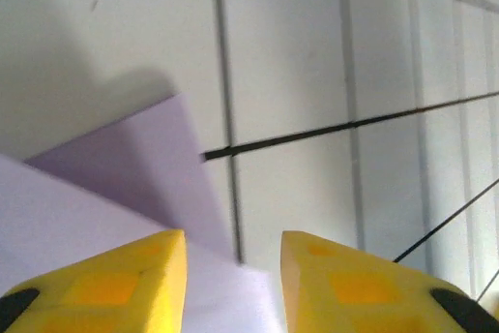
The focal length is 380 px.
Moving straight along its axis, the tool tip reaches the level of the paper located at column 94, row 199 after 2.9 centimeters.
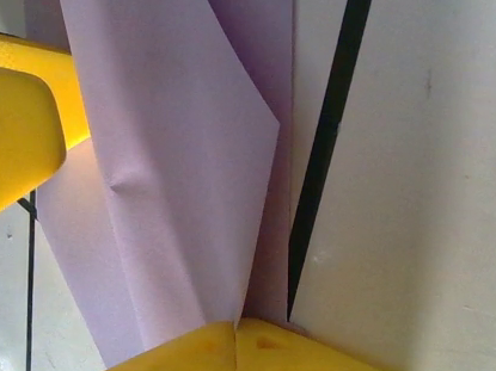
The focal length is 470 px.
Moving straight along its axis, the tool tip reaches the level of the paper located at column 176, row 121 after 1.7 centimeters.
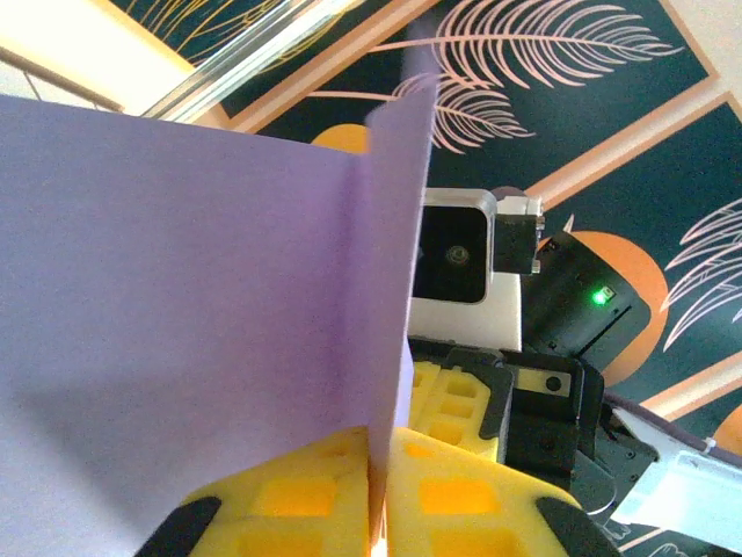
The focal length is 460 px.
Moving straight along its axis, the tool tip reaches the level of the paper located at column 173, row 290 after 5.8 centimeters.
